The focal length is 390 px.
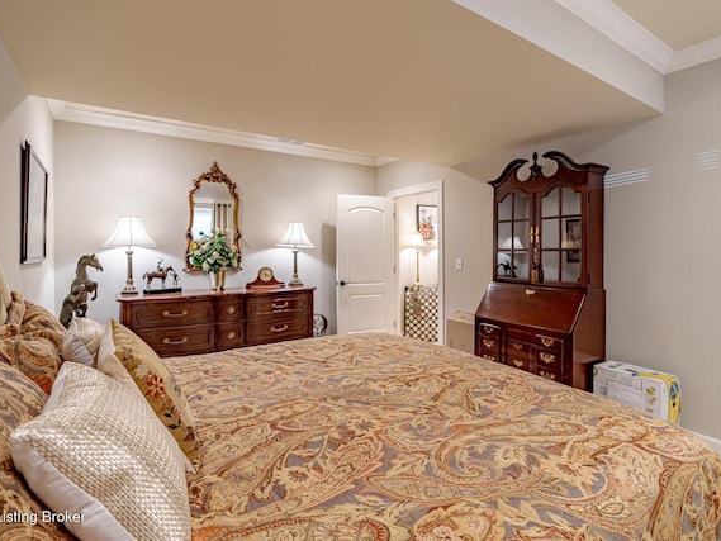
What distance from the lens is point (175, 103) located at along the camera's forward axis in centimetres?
255

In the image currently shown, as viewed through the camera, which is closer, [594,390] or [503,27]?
[503,27]

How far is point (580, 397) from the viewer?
5.18 ft

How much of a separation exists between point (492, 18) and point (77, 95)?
2.44m

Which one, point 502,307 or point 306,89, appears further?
point 502,307

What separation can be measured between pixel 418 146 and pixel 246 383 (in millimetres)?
2715

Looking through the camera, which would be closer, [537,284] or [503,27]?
[503,27]

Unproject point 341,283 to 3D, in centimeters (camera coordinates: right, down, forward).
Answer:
(-24, 16, 483)

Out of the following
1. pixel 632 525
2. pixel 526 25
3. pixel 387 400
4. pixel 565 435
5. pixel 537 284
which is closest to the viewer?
pixel 632 525

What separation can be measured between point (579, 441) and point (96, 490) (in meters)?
1.22

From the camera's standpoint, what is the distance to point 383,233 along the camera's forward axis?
5.14 m

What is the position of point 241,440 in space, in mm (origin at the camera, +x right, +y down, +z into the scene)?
(-363, 516, 1179)

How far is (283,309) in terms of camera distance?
410cm

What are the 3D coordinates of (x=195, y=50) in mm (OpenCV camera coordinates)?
(-809, -1080, 1896)

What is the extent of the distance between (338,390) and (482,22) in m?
1.66

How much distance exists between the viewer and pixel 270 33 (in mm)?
1768

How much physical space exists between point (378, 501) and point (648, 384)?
8.69 ft

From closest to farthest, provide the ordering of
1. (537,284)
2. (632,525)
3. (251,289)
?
(632,525) < (537,284) < (251,289)

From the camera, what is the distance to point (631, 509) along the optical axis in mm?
932

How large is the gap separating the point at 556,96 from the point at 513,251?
1368 mm

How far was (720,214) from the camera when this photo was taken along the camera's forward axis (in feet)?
8.62

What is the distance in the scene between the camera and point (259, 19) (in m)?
1.66

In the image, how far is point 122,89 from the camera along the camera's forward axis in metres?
2.32
